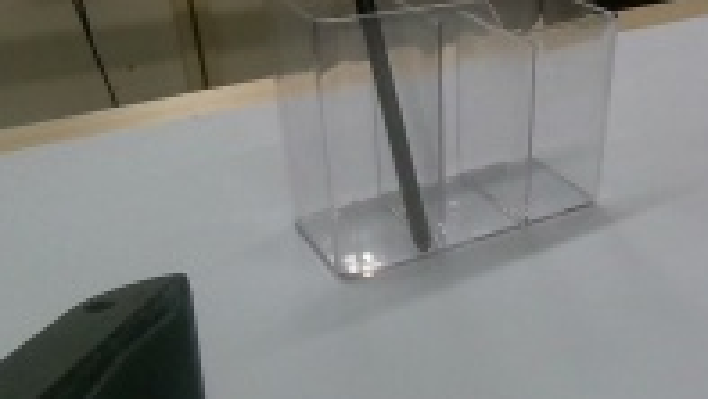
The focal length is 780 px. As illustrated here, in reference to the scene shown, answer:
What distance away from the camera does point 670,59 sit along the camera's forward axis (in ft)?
1.667

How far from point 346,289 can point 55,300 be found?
108 millimetres

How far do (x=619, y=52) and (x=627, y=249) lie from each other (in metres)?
0.262

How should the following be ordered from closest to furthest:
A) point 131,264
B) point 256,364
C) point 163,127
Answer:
point 256,364 < point 131,264 < point 163,127

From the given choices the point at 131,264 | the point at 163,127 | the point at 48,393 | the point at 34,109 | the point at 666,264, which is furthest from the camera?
the point at 34,109

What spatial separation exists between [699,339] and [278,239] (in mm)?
174

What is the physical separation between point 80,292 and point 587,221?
0.206 meters

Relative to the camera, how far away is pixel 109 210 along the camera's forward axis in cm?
37.1

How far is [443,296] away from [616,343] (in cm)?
6.7

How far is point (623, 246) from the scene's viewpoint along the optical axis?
312mm

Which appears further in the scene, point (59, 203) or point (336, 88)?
point (59, 203)

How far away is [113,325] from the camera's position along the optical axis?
0.081 metres

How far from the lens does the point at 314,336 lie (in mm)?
278

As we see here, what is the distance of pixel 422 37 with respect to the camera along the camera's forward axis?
0.886 ft

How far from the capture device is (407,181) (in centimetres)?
29.4

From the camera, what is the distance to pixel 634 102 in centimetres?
44.5

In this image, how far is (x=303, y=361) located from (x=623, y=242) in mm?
143

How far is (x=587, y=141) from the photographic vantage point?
0.323 m

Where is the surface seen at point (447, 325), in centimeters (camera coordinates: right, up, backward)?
(3.4, -4.5, -27.6)

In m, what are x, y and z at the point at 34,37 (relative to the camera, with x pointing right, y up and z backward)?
(-0.523, 0.267, -1.434)

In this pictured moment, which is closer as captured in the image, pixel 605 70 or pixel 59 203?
pixel 605 70

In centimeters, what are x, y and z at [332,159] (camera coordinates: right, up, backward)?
(-0.6, 1.4, -28.1)
